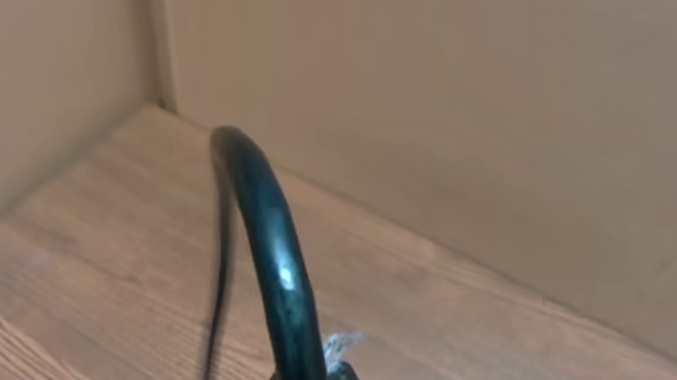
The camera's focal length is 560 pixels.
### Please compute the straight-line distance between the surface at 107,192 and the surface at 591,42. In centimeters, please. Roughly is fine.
60 centimeters

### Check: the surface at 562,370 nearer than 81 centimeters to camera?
yes

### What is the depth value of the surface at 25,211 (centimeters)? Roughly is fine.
70 centimeters

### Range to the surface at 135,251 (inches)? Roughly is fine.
27 inches

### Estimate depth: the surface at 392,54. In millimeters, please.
600 millimeters

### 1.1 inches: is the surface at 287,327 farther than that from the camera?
yes

